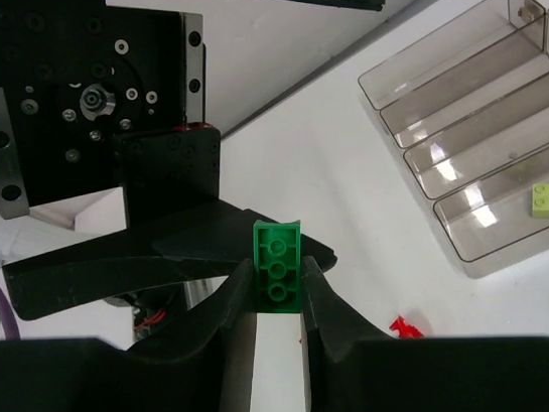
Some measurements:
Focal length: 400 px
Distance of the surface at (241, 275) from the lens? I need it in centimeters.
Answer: About 12.0 cm.
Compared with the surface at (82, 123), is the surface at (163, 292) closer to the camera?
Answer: No.
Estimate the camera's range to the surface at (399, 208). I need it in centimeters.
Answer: About 50.6 cm.
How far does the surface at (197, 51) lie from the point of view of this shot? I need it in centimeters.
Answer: About 18.1 cm.
